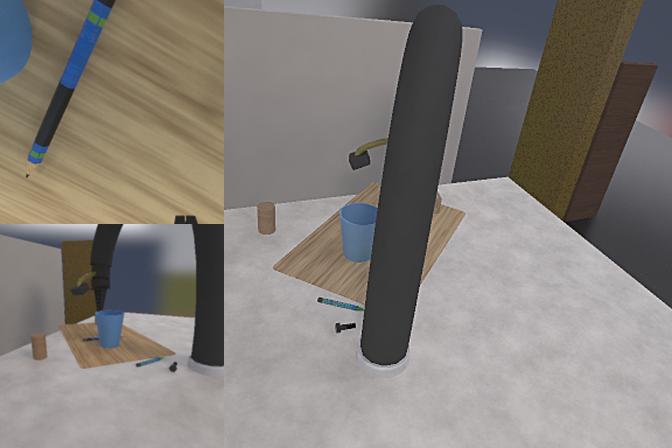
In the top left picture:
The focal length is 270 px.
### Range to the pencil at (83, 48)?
Around 15.0 cm.

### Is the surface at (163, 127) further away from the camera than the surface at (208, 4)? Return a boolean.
True

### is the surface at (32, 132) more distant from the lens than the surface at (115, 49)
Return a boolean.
True

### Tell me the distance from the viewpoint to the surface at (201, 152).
Around 15.6 cm.

